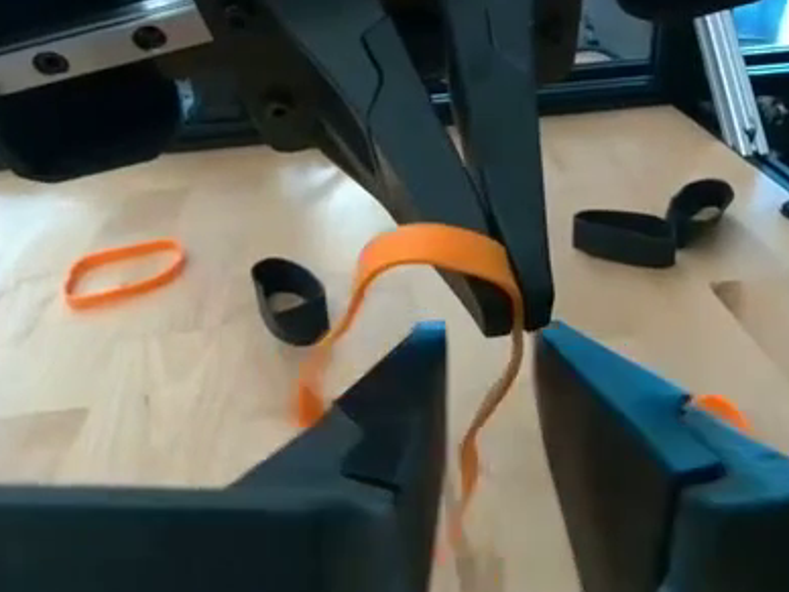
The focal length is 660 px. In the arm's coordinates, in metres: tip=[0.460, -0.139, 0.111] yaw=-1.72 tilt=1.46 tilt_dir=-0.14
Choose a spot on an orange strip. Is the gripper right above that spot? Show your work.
Orange strip: pixel (100, 259)
Spot straight below the gripper: (495, 361)
Offset right in the picture ~ -0.209 m
Offset up in the picture ~ 0.241 m
Picture right, in the arm's axes = (cos(yaw), sin(yaw)) = (cos(-1.72), sin(-1.72)) = (-0.149, -0.989)
Picture up, in the arm's axes = (-sin(yaw), cos(yaw)) = (0.989, -0.149)
Move = offset right * picture right + offset up * picture up = -0.209 * (-0.149, -0.989) + 0.241 * (0.989, -0.149) = (0.269, 0.171) m
Target = tip + move = (0.460, -0.139) + (0.269, 0.171) = (0.729, 0.032) m
Length of the move = sqrt(0.269**2 + 0.171**2) = 0.319 m
Lined up (within 0.02 m)? 0.319 >= 0.02, so no
